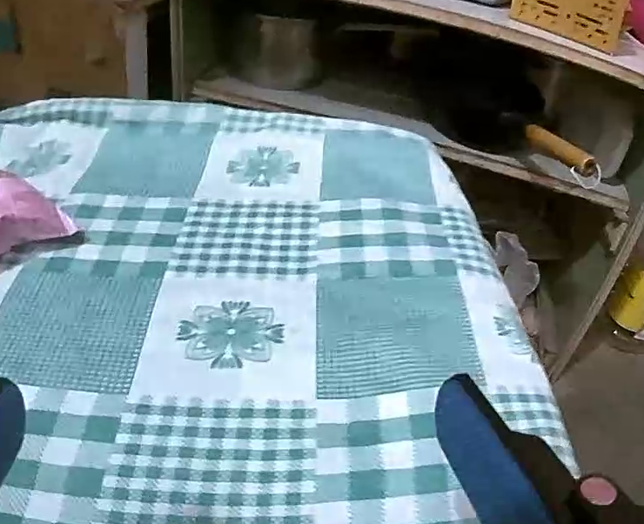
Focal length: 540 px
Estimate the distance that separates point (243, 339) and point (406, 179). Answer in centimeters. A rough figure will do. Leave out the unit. 18
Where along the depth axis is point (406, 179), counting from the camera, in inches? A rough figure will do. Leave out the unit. 15
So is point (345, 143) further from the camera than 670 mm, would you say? no
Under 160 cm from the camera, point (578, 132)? yes
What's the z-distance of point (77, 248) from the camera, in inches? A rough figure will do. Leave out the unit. 11
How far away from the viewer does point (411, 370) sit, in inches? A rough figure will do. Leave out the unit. 10
